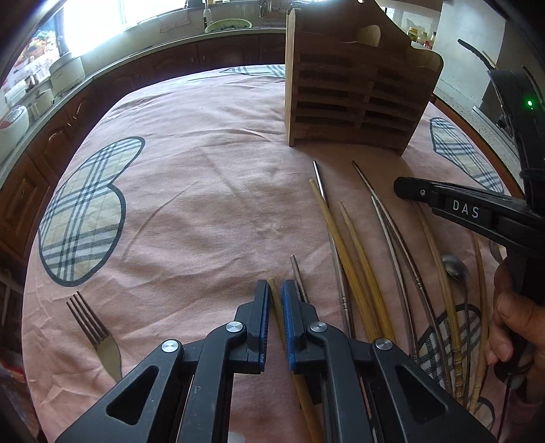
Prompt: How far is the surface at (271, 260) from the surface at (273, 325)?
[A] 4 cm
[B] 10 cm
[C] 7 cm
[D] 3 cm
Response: A

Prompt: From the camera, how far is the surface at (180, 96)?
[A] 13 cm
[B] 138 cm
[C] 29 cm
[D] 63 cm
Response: C

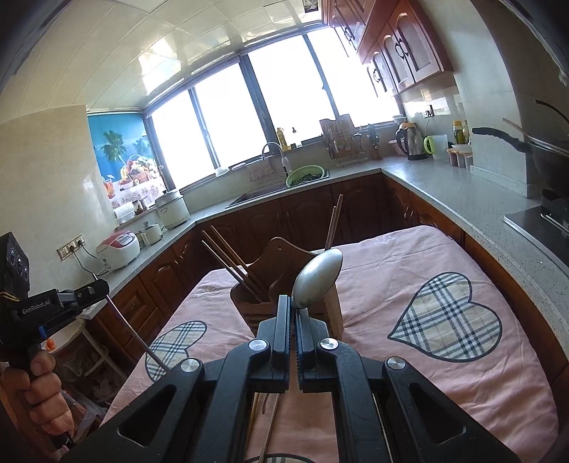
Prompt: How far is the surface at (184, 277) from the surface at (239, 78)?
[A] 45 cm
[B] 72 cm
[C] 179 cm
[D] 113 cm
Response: C

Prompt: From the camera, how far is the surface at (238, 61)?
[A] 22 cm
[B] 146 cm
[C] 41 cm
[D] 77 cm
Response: B

